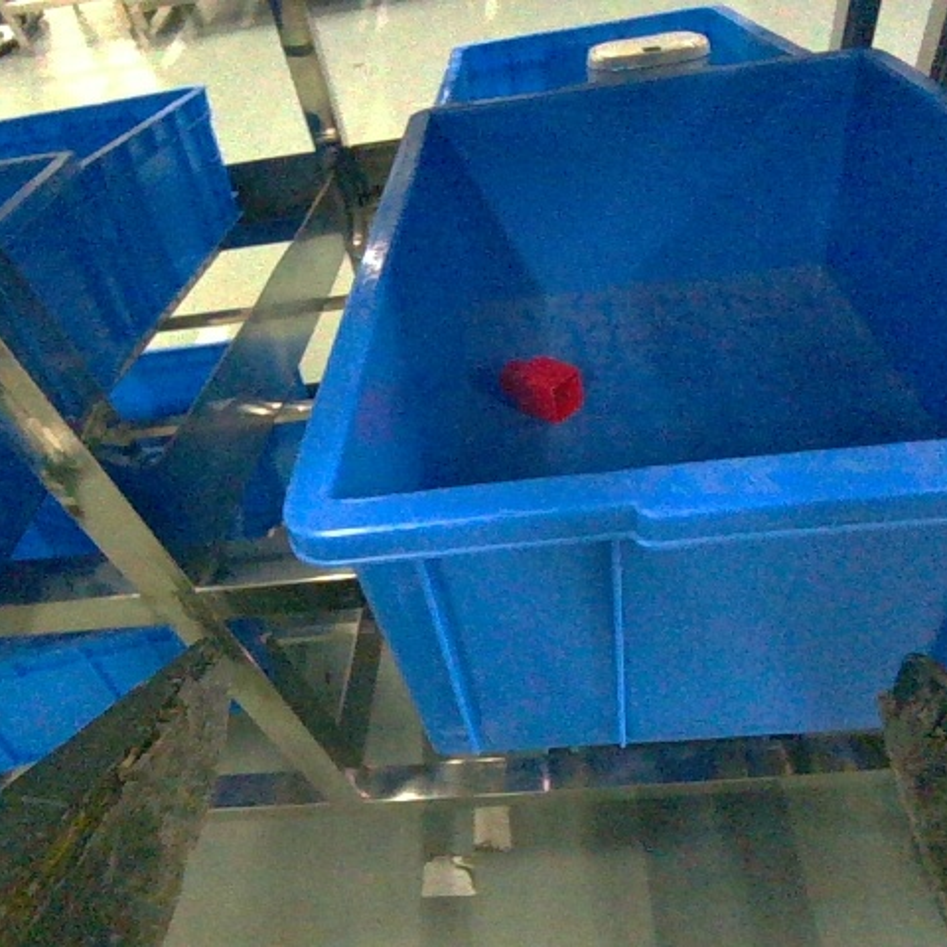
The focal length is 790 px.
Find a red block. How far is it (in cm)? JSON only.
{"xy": [543, 387], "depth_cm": 55.3}
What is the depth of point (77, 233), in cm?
67.4
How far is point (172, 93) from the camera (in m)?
0.992
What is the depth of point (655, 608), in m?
0.281
